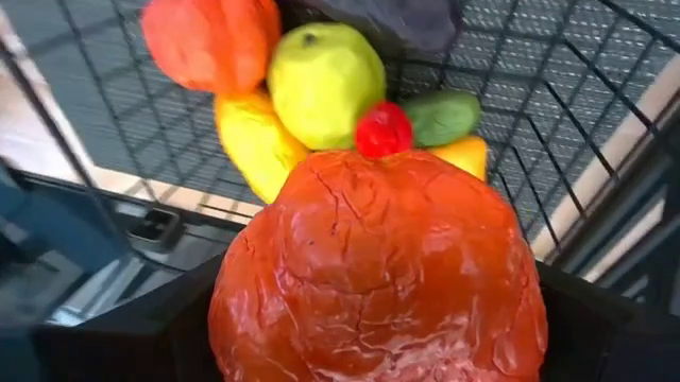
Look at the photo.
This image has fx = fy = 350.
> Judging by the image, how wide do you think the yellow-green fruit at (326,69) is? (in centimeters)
6.2 centimeters
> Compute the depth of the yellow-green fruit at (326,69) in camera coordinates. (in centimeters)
18.0 centimeters
